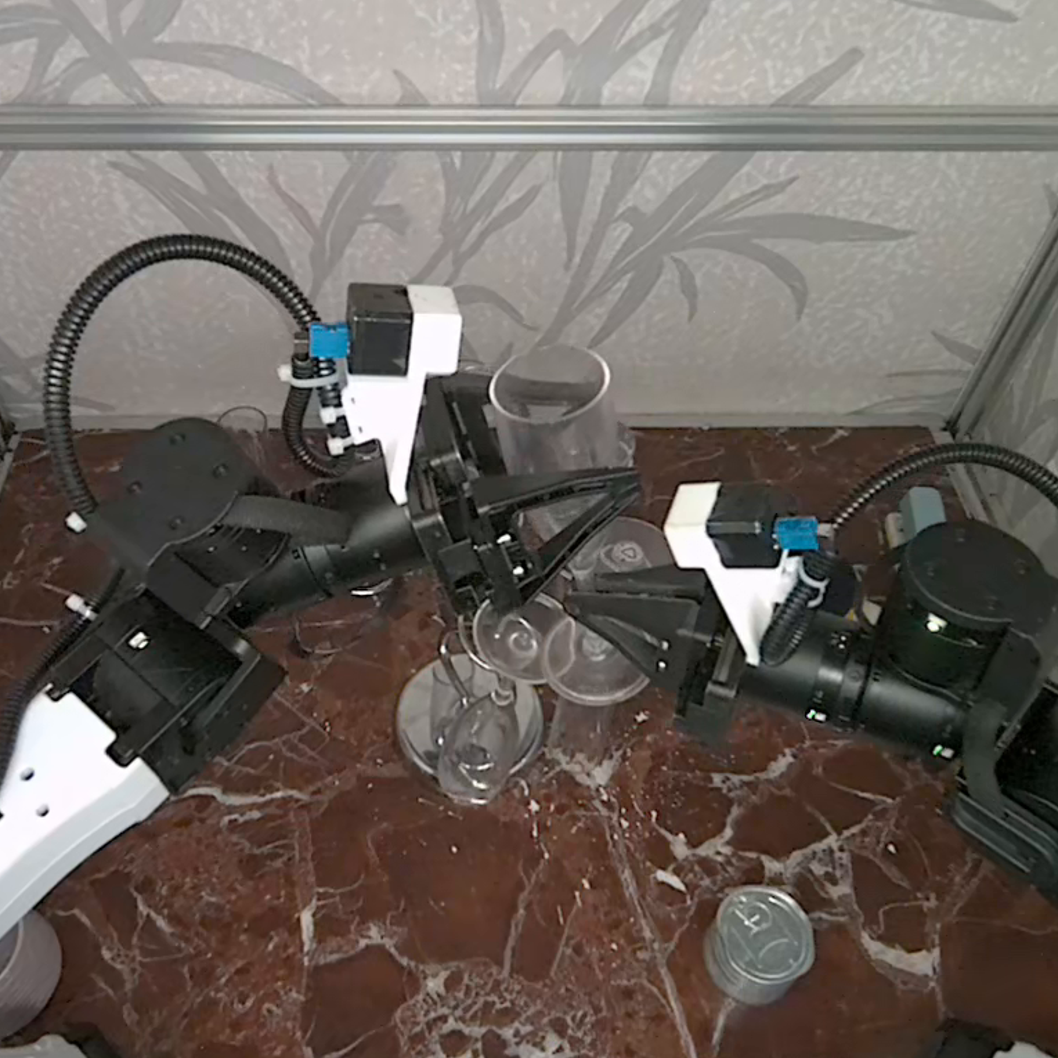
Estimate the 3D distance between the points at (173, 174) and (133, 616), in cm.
68.0
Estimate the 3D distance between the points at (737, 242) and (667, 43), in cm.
24.1
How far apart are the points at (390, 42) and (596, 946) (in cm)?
81.4
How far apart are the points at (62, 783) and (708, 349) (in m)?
0.962
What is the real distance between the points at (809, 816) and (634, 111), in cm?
67.8
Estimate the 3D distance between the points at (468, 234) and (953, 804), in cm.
78.0
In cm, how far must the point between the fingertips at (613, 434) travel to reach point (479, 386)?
7.0
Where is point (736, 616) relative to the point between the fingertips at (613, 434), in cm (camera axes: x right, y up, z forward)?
6.0, -8.6, 0.5
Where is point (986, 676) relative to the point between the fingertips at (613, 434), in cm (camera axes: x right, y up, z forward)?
15.6, -10.8, -3.9
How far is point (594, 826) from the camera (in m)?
0.917
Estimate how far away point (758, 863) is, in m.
0.896
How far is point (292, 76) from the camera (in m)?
0.947
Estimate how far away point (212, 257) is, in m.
0.417
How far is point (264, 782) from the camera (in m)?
0.944
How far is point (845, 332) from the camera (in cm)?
119.3
